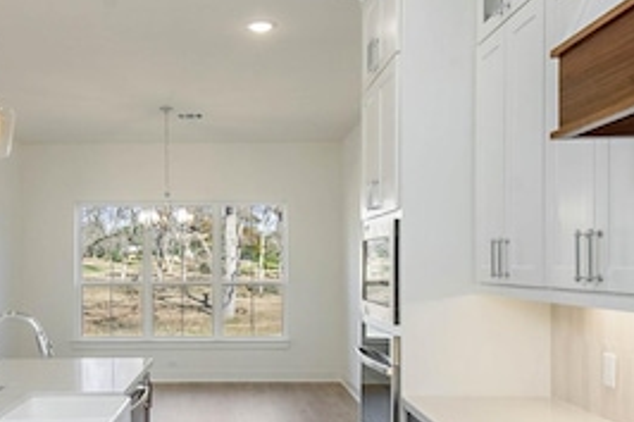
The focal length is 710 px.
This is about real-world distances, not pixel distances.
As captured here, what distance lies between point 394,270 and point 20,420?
5.39ft

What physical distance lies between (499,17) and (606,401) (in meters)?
1.45

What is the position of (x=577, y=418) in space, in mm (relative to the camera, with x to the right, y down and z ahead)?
(916, 749, 2599)

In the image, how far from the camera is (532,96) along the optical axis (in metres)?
2.51

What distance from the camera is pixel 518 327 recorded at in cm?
300

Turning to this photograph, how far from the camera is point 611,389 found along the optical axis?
2.57 m

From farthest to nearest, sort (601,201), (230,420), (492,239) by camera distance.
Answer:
(230,420), (492,239), (601,201)

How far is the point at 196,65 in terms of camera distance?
5.27 meters

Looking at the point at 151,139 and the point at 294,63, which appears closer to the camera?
the point at 294,63

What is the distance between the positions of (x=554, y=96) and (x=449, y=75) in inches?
30.8

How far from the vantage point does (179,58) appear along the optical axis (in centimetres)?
508

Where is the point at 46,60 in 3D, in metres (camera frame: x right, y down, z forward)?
(-1.96, -1.07, 5.01)

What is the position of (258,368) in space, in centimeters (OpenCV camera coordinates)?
(-73, 191, 837)

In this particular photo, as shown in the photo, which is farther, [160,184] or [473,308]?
[160,184]

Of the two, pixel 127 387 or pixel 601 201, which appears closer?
pixel 601 201

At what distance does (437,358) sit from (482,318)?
0.25 metres

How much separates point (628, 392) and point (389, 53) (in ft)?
5.50

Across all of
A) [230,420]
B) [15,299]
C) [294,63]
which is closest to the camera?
[294,63]

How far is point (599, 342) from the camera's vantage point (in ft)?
8.70

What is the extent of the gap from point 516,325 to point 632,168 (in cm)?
122

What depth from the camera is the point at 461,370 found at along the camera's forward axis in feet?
9.70

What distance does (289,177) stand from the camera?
8603mm

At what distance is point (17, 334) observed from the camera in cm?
780
